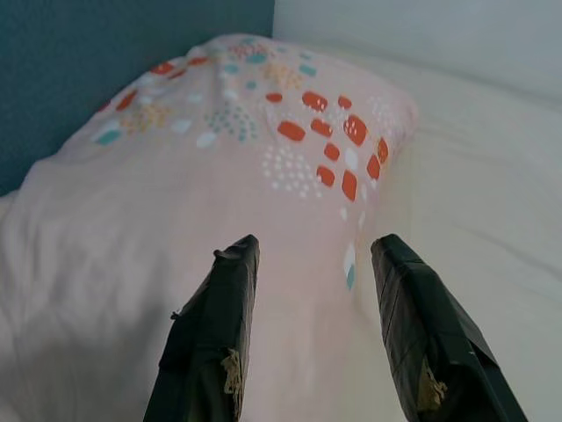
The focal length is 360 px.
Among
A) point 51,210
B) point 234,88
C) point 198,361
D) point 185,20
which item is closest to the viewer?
point 198,361

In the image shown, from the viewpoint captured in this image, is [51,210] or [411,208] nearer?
[51,210]

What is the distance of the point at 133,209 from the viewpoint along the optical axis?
26.4 centimetres

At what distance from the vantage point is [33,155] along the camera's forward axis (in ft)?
1.130

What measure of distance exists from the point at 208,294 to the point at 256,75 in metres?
0.386

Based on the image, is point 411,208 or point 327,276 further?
point 411,208

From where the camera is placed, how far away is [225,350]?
64 mm

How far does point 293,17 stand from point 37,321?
84.4cm

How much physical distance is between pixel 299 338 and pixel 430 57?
0.813 m

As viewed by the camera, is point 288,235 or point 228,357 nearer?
point 228,357

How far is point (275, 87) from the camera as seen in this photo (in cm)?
40.5

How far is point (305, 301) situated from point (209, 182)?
4.73 inches

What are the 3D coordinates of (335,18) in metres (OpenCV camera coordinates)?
(0.126, -0.445, 0.835)

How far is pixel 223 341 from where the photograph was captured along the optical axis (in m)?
0.065

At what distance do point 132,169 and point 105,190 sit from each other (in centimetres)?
2.9

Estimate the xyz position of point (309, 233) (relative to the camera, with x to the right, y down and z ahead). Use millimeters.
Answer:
(22, 21, 287)

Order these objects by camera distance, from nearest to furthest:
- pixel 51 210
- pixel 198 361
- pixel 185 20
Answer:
pixel 198 361 → pixel 51 210 → pixel 185 20

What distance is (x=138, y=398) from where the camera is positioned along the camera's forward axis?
0.693 ft

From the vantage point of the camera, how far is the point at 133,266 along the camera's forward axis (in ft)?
0.785

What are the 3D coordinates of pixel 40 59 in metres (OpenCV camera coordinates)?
(-0.224, -0.137, 0.326)

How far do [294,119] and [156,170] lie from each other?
15.3 cm

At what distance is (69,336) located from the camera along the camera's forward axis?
0.226 meters

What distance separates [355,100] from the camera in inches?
17.35
